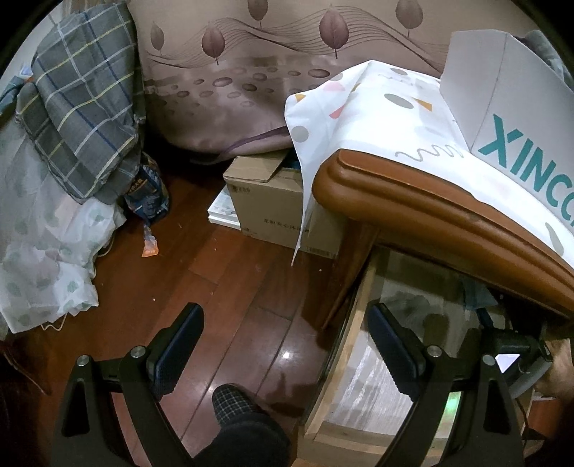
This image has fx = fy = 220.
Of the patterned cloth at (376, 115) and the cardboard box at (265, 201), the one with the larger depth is the cardboard box.
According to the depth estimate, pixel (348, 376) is 23.7 cm from the camera.
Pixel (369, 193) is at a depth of 10.9 cm.
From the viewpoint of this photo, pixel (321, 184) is 12.2 cm away.
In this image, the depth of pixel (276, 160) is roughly 50.6 cm.
